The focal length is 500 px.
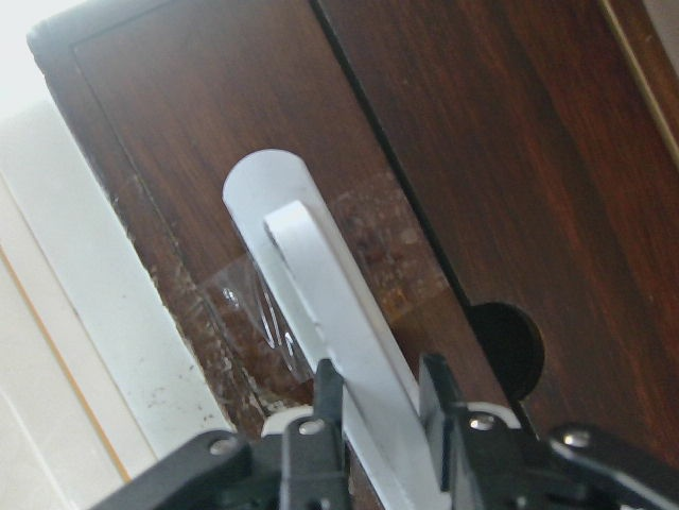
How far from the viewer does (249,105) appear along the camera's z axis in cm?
17.0

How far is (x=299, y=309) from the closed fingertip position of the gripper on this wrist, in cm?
3.4

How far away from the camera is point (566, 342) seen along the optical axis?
18.6 cm

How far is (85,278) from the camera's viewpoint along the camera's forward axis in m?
0.170

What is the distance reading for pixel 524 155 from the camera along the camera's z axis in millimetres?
185

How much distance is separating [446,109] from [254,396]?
0.402 ft

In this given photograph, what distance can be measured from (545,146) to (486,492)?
0.142m

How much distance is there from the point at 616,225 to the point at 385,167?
9.2 cm

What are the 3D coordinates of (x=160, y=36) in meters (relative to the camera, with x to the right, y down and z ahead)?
(-0.063, -0.073, 0.167)

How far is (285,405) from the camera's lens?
0.172m

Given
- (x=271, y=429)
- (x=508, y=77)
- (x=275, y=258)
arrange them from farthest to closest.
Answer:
(x=508, y=77)
(x=275, y=258)
(x=271, y=429)

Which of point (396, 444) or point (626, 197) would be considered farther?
point (626, 197)

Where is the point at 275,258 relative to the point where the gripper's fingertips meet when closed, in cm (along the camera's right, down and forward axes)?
(-3.5, -3.7, 0.4)

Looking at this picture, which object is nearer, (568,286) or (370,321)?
(370,321)

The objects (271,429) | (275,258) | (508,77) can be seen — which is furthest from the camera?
(508,77)

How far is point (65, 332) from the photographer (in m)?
0.170

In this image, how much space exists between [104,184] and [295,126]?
0.219 feet

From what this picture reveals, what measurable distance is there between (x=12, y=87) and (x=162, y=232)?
7.3 centimetres

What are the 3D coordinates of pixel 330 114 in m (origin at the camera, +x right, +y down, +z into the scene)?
(-0.006, -0.049, 0.174)

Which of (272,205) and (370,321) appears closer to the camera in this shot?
(370,321)

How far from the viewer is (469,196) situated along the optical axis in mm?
182

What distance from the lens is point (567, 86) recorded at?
187 millimetres

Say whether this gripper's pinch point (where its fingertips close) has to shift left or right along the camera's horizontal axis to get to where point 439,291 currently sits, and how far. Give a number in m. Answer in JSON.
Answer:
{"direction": "right", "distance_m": 0.022}

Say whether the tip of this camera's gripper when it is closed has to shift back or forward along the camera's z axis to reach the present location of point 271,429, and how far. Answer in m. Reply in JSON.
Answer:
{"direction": "back", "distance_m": 0.026}

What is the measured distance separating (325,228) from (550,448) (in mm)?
81

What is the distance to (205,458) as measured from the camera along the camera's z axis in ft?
0.321

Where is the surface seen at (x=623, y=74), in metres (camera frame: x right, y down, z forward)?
(0.105, -0.068, 0.189)
